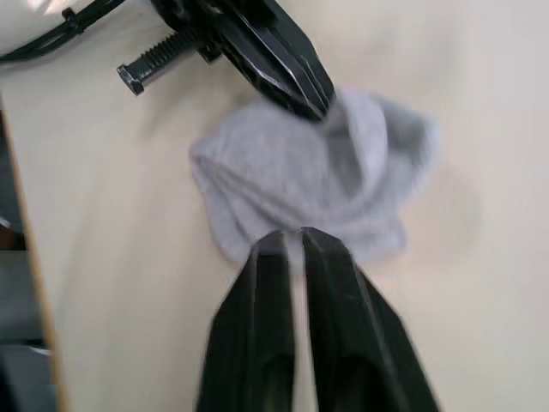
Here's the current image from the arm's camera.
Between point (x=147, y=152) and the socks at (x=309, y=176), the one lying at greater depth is point (x=147, y=152).
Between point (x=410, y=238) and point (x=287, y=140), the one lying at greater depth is point (x=287, y=140).
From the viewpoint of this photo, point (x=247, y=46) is 15 cm away.
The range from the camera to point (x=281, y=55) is 15 cm.
